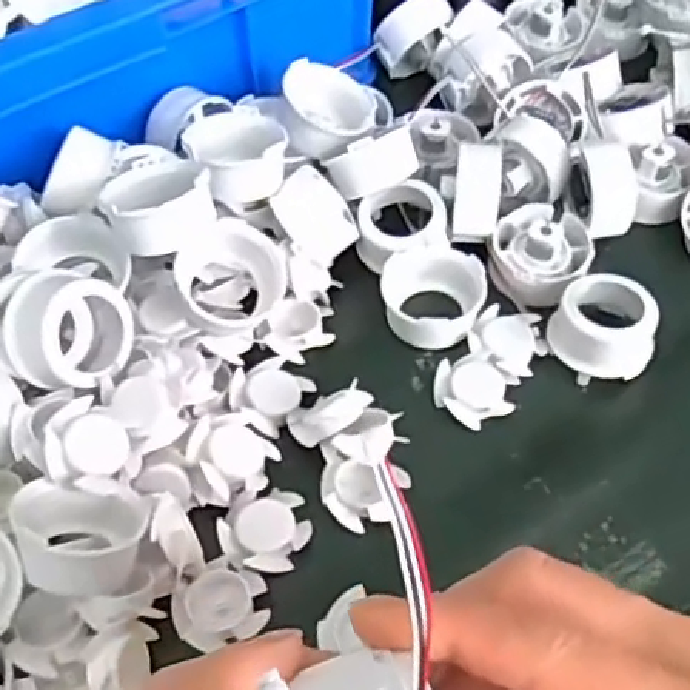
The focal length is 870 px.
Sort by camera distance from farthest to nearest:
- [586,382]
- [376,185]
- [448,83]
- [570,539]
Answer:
[448,83], [376,185], [586,382], [570,539]

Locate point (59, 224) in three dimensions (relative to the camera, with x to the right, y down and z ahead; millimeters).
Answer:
(-143, -60, 445)

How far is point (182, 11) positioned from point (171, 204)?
0.120 metres

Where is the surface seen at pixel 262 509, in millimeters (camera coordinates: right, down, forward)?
(-38, 76, 398)

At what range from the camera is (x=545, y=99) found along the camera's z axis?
1.722 ft

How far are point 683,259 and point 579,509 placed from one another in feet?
0.580

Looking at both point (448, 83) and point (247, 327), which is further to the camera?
point (448, 83)

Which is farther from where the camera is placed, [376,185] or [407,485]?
[376,185]

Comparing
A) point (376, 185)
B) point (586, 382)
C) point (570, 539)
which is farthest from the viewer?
point (376, 185)

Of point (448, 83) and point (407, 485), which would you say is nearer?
point (407, 485)

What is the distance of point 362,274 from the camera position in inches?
19.60

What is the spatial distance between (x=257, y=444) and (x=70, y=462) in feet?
0.275

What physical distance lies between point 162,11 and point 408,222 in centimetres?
17.5

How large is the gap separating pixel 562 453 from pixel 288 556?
14.5cm

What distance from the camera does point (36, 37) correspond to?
43.5cm

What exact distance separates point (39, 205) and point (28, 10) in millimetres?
93

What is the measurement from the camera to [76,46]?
44.1 centimetres

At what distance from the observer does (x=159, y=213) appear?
41.2cm

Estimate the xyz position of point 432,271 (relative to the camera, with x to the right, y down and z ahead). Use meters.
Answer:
(0.047, -0.039, 0.467)

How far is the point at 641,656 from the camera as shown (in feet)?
0.601

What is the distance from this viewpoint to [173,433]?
38.8cm

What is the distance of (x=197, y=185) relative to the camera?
0.416 metres

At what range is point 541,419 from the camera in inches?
17.20
